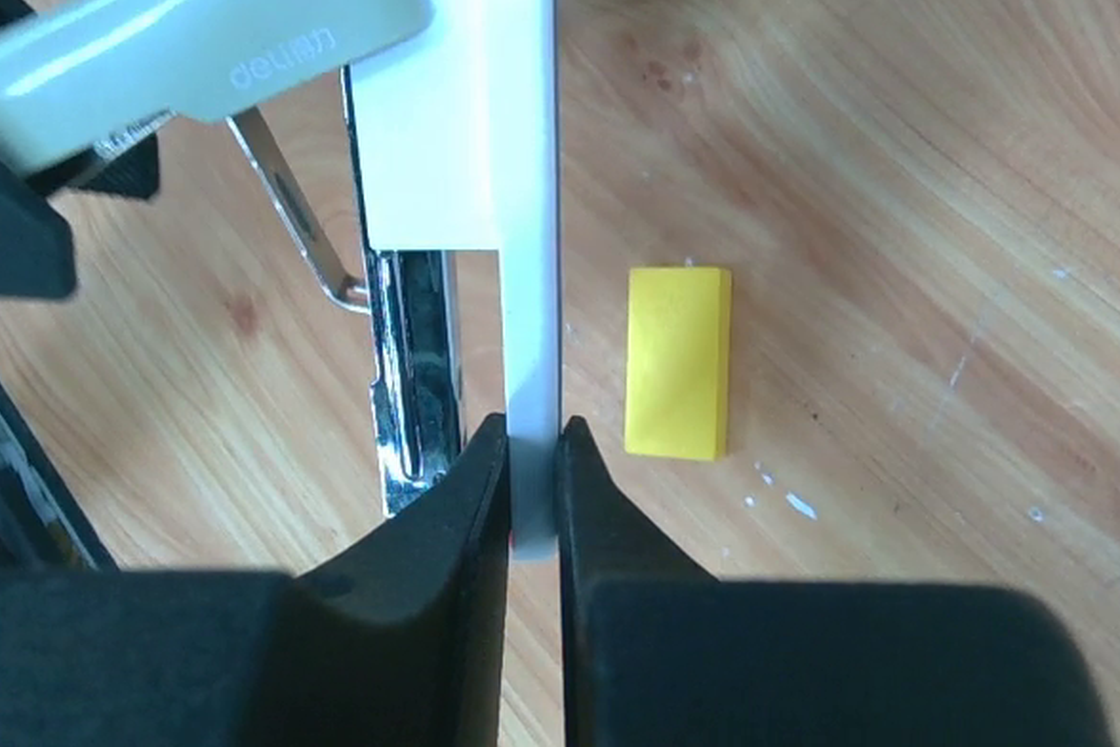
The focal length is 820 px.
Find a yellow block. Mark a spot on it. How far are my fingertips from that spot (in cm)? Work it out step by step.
Where the fingertips would meet: pixel (540, 434), depth ≈ 14.9 cm
Yellow block: pixel (679, 311), depth ≈ 21.4 cm
Forward = object depth - fingertip depth = 21.4 - 14.9 = 6.5 cm
Right of the fingertips ≈ 3.3 cm
Down from the fingertips ≈ -2.3 cm
Straight-line distance = √(forward² + right² + down²) = √(6.5² + 3.3² + (-2.3)²) = 7.6 cm
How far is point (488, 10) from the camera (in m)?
0.105
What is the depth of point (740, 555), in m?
0.220
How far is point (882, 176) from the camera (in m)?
0.205
